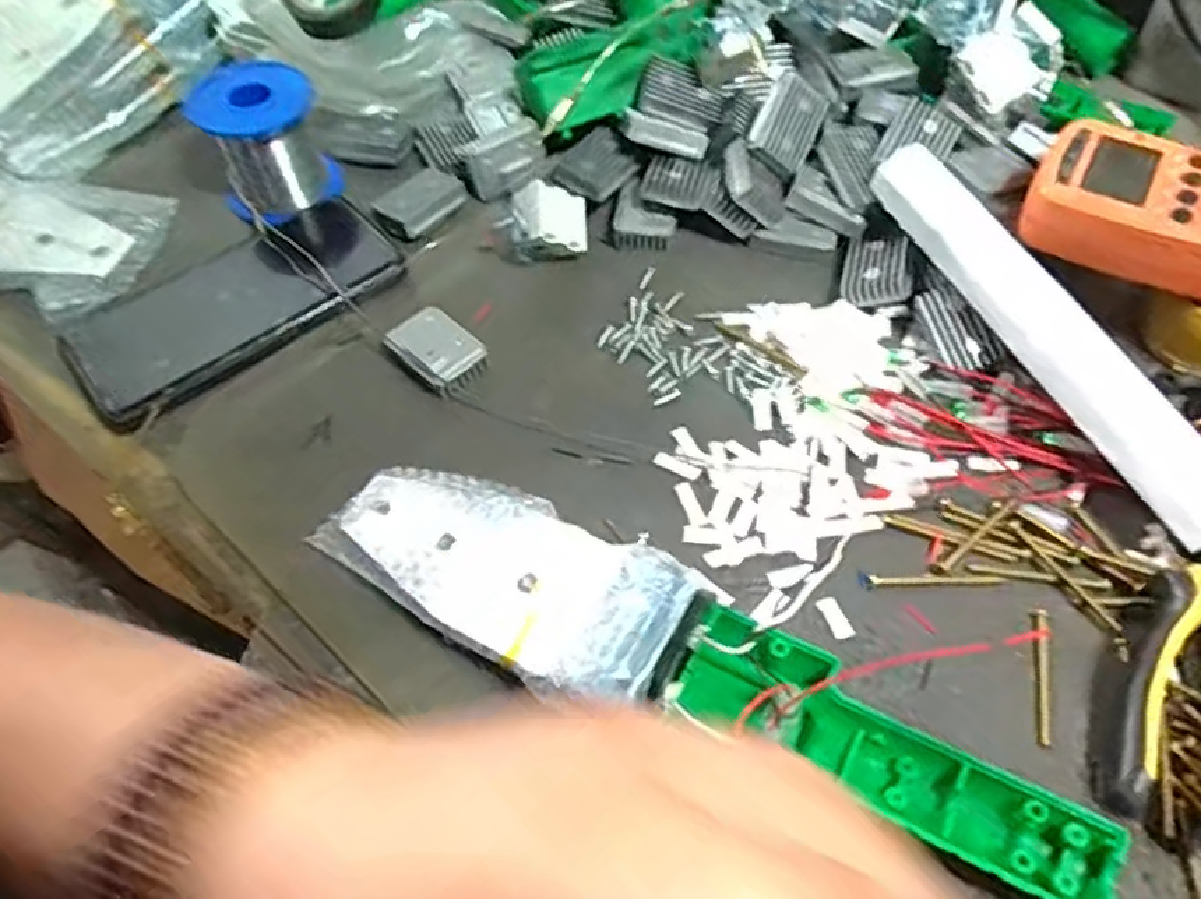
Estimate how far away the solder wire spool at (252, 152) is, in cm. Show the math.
Edge pixels: (224, 65), (298, 215)
Actual span ≈ 9.2 cm
Apparent span = sqrt((298 - 224)^2 + (215 - 65)^2) = 167 px
Focal length ≈ 840 px
Distance from the camera = focal length * actual span / apparent span = 840 * 9.2 / 167 = 46.3 cm
